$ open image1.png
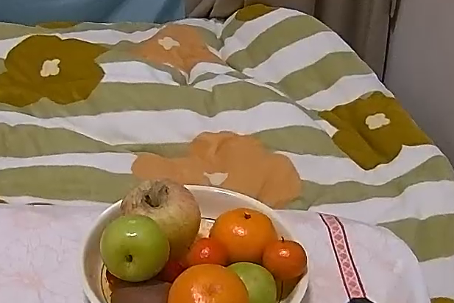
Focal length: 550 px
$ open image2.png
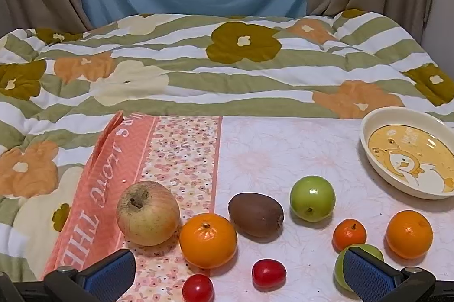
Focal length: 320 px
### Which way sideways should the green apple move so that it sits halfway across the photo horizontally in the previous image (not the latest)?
Right.

